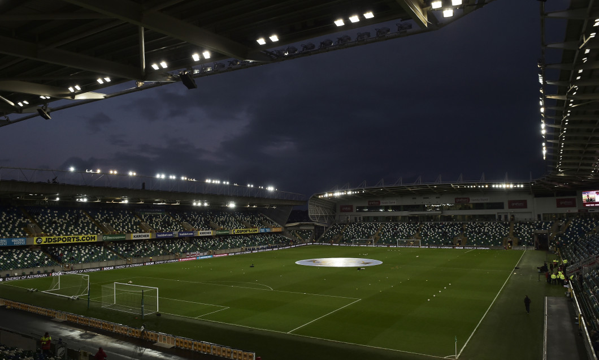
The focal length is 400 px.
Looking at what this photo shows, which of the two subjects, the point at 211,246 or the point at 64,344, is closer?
the point at 64,344

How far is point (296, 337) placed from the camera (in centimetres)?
2031

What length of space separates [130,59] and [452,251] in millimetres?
63369

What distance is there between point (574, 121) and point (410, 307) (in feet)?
49.0

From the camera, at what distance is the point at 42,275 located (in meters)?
44.0

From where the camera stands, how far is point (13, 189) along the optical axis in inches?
1777

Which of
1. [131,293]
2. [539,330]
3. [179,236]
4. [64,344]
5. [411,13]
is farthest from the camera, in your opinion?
[179,236]

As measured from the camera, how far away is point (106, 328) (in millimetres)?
21703

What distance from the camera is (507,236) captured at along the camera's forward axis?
73.1m

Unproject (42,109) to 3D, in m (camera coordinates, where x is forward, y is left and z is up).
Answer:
(18.09, 11.54, 3.16)

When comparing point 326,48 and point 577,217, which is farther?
point 577,217

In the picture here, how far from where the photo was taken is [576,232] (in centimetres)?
5847

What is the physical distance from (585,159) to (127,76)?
38679mm

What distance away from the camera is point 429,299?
93.3 ft

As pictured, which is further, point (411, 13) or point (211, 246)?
point (211, 246)

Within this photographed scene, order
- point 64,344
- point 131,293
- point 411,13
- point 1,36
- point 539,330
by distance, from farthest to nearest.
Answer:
point 131,293
point 539,330
point 64,344
point 1,36
point 411,13

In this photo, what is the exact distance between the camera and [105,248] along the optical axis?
182ft

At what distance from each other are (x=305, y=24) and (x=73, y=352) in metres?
15.3

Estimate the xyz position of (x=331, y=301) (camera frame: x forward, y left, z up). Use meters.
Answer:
(28.36, -2.29, -8.54)

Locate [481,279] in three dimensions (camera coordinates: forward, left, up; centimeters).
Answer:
(3722, -1684, -917)

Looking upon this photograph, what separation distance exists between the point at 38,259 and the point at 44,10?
46.0m

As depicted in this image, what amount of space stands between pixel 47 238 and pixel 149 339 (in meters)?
37.1

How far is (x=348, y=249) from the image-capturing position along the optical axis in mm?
73938
